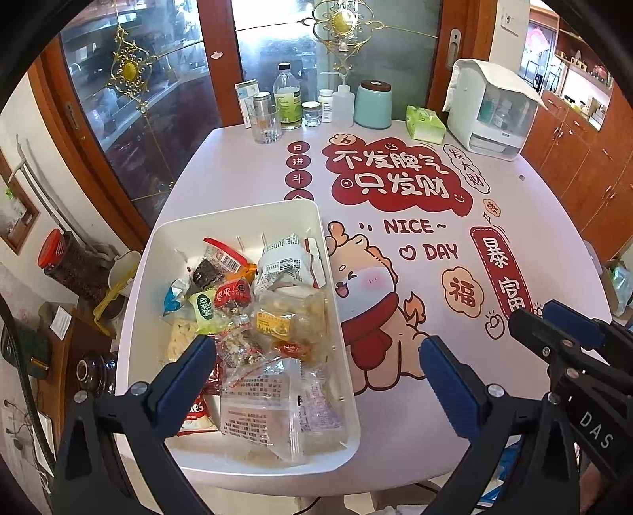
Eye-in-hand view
**Question:** What's the camera depth reading for the point at [249, 237] (millimetres)?
**Answer:** 349

**Question:** the camera and the point at [269, 270] less than 100 millimeters apart? Write 1 for yes and 0 for no.
**Answer:** 0

**Question:** Quick one: depth of the point at [140, 161] (millimetres)?
**Answer:** 728

**Question:** How far does the point at [261, 353] lie from the point of view of this shot (millimetres)?
**Answer:** 248

**Question:** Which lies at a shorter distance from the camera: the point at [385, 278] or the point at [197, 311]?
**Answer:** point at [197, 311]

**Question:** At what distance from the camera does the point at [154, 342] appear (millimetres)?
**Answer:** 249

